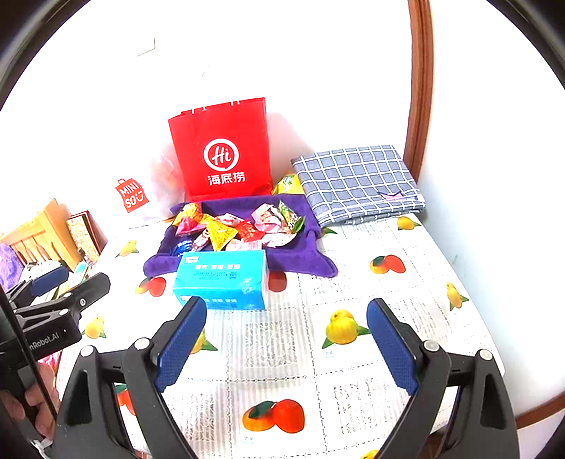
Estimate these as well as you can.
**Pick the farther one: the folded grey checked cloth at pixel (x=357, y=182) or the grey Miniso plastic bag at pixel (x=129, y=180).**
folded grey checked cloth

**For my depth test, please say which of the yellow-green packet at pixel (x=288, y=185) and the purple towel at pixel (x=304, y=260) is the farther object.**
yellow-green packet

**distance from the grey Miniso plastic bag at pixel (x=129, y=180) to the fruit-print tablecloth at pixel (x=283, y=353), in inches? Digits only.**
20.7

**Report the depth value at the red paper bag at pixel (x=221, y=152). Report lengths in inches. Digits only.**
18.3

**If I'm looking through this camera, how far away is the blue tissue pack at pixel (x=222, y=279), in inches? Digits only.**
12.8

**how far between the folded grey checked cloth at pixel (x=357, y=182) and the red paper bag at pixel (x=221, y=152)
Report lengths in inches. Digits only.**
14.2

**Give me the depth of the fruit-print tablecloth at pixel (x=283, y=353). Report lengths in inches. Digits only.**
11.4

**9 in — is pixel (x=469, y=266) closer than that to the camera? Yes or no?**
no

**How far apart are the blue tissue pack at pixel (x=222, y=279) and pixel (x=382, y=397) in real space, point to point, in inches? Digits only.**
11.8

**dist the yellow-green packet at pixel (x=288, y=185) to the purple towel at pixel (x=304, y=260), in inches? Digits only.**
9.6

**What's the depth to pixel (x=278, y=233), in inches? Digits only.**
17.9

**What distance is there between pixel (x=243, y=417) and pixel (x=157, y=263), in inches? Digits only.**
13.1

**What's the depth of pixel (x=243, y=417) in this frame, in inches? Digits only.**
8.5

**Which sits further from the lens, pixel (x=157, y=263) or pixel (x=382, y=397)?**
pixel (x=157, y=263)

